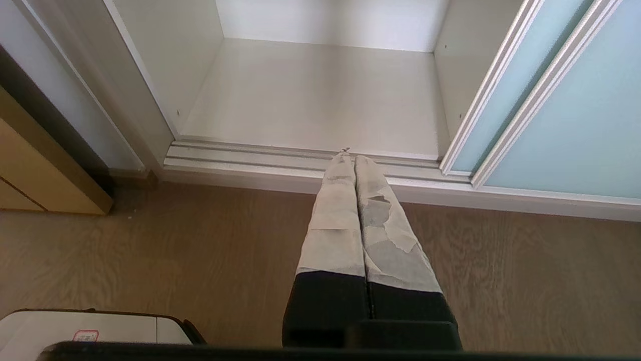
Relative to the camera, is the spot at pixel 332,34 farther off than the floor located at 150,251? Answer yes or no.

Yes

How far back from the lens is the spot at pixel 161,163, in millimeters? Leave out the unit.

823

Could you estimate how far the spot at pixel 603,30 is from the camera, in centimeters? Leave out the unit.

45.4

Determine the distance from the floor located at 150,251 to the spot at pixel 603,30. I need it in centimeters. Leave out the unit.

95.3

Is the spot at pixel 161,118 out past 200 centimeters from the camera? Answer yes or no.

No

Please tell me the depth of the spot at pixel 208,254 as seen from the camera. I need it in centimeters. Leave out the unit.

76.9

